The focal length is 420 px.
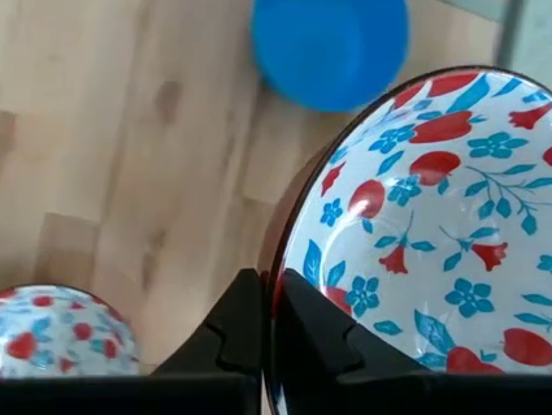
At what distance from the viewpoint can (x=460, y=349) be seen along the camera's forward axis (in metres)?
0.155

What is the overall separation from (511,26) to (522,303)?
0.344 metres

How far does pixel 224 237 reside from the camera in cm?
33.6

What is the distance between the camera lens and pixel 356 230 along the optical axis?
153mm

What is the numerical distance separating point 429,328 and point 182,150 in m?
0.222

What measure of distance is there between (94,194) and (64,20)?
0.123 meters

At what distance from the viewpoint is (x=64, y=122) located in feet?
0.939

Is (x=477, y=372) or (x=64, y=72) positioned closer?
(x=477, y=372)

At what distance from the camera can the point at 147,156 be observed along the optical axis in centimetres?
30.9

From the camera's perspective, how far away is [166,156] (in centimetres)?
31.4

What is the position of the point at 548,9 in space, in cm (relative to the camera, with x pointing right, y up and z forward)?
(24.1, 17.6, 40.8)

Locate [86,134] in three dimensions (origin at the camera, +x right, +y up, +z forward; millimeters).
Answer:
(-137, 52, 292)

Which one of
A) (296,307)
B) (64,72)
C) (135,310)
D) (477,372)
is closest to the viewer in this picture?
(296,307)

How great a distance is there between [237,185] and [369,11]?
6.73 inches

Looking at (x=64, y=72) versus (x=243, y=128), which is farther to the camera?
(x=243, y=128)

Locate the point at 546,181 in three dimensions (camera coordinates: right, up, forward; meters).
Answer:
(0.089, 0.009, 0.151)

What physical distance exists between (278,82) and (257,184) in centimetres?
8.0

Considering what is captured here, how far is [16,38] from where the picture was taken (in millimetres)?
271

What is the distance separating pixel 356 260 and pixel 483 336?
5.2cm

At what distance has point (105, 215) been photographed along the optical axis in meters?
0.301

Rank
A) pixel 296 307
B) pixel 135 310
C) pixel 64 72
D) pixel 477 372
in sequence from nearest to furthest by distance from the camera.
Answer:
pixel 296 307 < pixel 477 372 < pixel 64 72 < pixel 135 310

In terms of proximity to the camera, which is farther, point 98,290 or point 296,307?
point 98,290

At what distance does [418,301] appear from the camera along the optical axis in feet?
0.520
